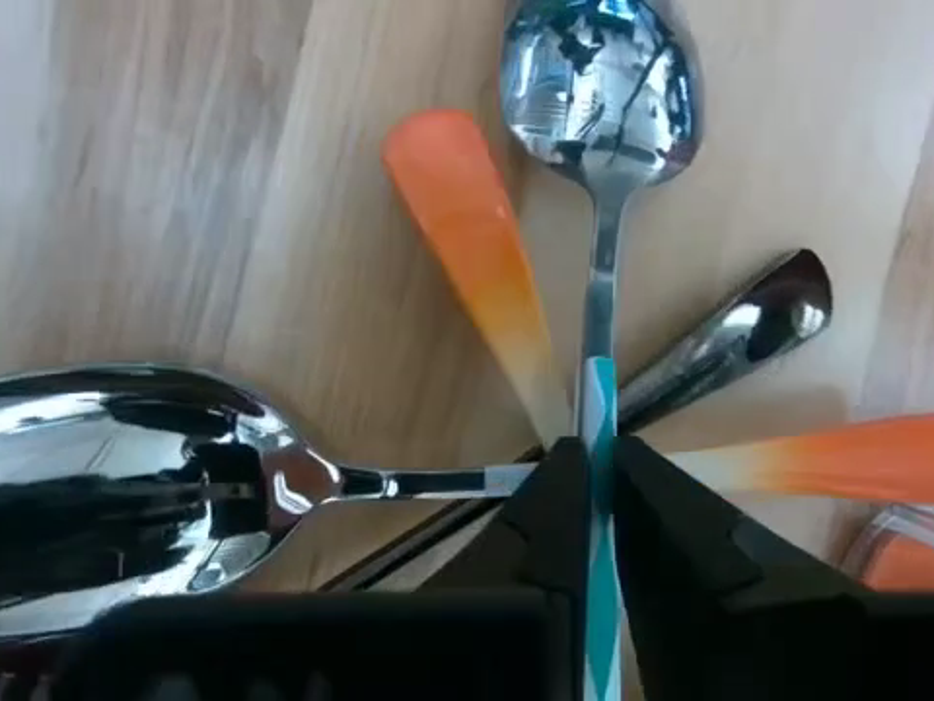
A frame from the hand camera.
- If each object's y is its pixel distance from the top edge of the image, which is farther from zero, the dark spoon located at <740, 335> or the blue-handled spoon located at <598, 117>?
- The dark spoon.
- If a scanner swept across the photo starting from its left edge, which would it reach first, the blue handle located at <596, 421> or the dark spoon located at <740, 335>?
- The blue handle.
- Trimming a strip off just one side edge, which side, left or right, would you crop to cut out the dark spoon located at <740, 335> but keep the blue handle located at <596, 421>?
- Right.
